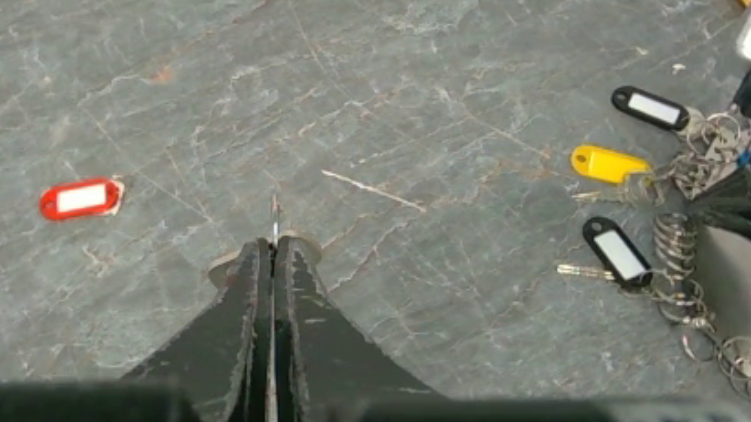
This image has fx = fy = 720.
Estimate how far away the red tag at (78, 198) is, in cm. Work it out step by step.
Actual size ≈ 5.1 cm
Edges: (40, 204), (121, 193)
Apparent size = √((121 - 40)² + (204 - 193)²) = 82 px
Depth = focal length × actual size / apparent size = 720 × 5.1 / 82 = 44.8 cm
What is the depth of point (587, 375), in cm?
37.5
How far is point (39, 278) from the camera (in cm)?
42.0
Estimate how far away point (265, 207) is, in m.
0.438
